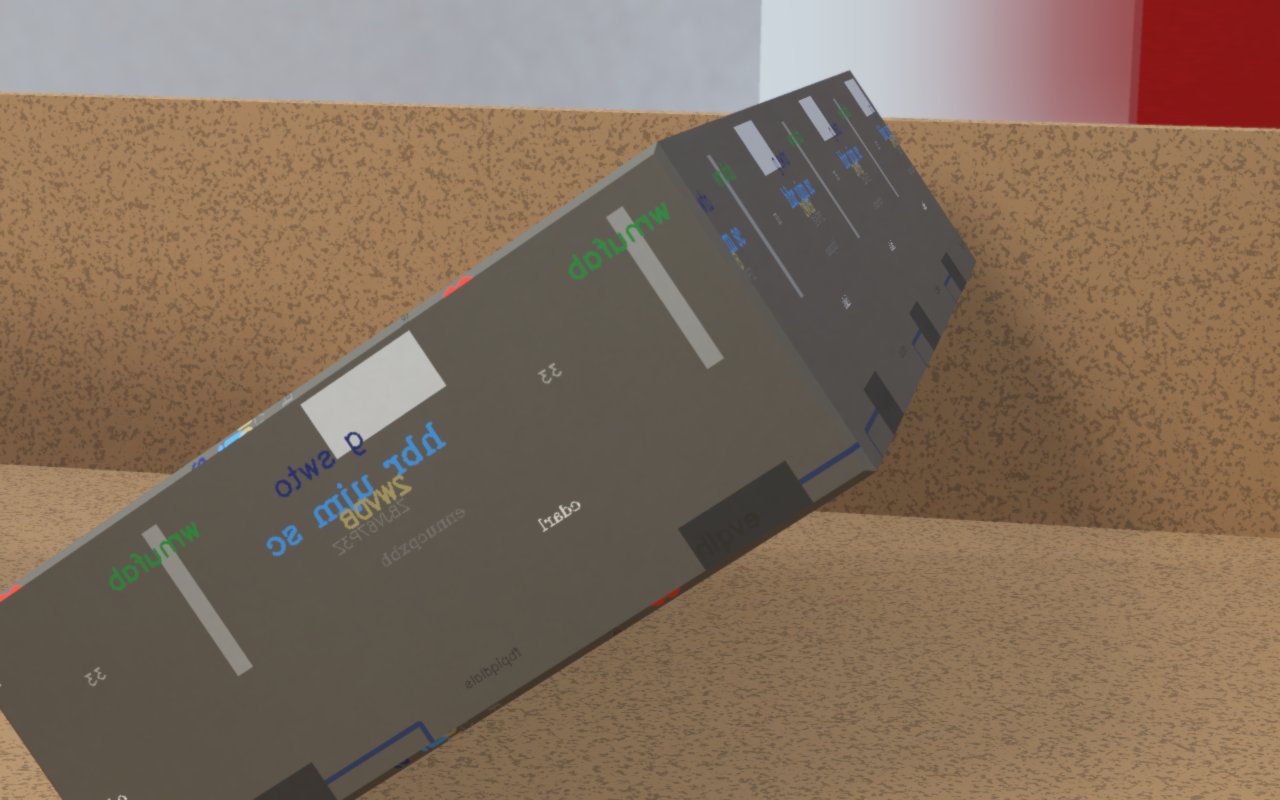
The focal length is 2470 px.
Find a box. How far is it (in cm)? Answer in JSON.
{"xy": [499, 471], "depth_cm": 23.8}
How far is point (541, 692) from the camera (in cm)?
33.8
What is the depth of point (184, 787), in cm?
25.0
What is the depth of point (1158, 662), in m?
0.359
